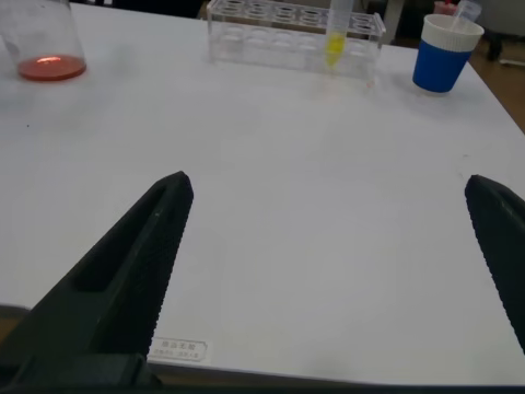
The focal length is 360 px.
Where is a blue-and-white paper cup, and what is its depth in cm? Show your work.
Location: (452, 34)
Opposite edges: (419, 49), (467, 59)
Apparent size = √((467 − 419)² + (59 − 49)²) = 49 px
Physical size ≈ 6.3 cm
Distance from the camera = focal length × physical size ÷ apparent size = 360 × 6.3 ÷ 49 = 46.3 cm
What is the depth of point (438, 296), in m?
0.268
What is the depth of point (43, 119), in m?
0.365
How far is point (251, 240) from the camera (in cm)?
28.5
